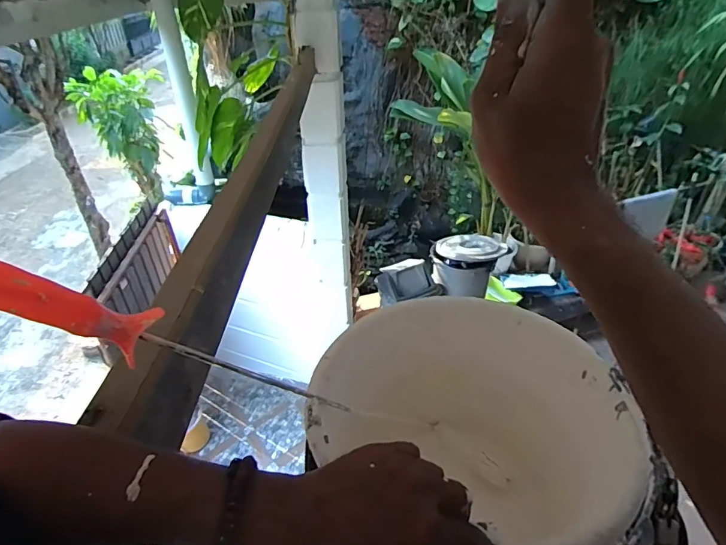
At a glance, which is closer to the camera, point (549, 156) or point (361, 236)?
point (549, 156)

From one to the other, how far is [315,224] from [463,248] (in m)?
0.880

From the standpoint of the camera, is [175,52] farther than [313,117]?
Yes

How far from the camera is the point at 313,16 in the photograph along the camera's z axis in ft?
6.184

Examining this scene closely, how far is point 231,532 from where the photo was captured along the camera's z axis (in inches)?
10.29

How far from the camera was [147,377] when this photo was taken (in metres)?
0.426

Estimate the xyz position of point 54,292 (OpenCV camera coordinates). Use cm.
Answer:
(-20.3, 1.3, 28.0)

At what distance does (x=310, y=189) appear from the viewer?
7.753 feet

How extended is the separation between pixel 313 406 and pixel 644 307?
282 mm

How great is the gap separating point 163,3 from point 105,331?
2370 millimetres

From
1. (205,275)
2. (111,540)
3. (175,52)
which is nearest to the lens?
(111,540)

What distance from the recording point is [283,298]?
265.0cm

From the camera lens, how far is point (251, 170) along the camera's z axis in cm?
85.1

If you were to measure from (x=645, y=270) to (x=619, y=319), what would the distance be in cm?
3.2

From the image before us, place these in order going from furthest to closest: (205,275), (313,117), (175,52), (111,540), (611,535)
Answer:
(175,52) → (313,117) → (205,275) → (611,535) → (111,540)

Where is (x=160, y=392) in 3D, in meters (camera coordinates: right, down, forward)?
(-0.203, 0.120, 0.435)

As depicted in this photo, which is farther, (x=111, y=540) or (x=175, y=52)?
(x=175, y=52)

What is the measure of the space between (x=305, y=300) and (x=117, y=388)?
2.258 metres

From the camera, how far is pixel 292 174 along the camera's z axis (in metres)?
2.336

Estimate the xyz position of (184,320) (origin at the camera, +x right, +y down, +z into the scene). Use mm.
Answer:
(-208, 55, 505)

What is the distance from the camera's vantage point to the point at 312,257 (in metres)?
2.559

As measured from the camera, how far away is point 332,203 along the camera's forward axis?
2372 millimetres

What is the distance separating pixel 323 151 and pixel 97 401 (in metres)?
1.979
